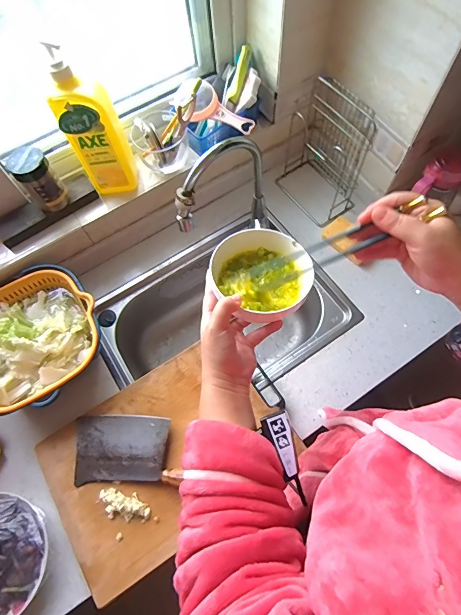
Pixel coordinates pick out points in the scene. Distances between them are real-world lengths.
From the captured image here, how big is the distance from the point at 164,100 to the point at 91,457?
678 mm

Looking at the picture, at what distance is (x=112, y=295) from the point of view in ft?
2.534

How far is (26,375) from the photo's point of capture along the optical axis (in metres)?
0.626

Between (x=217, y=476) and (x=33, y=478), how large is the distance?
45.2 centimetres

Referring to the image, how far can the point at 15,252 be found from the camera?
68.3 centimetres

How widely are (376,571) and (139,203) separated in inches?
28.21

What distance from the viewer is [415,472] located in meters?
0.249

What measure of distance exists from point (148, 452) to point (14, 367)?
270 mm

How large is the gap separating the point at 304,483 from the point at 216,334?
222 millimetres

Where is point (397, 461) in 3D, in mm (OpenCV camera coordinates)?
(124, 114, 269)

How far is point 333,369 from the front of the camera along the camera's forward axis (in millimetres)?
694

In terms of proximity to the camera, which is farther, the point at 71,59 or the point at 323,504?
the point at 71,59

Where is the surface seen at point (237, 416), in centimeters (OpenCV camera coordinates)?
(0.8, 12.1, 40.2)

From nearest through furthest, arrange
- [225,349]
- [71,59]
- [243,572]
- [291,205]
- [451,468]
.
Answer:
[451,468] → [243,572] → [225,349] → [291,205] → [71,59]

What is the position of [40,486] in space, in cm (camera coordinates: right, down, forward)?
(-32.7, 30.8, 62.6)

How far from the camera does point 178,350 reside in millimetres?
908

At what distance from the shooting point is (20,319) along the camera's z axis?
2.088 ft

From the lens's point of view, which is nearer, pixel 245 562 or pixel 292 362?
pixel 245 562

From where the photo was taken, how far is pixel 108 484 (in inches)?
23.68

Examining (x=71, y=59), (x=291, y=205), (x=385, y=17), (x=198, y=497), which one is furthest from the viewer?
(x=71, y=59)

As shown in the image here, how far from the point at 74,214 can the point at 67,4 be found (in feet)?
1.900

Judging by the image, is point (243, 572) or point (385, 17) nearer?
point (243, 572)

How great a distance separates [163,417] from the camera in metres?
0.632
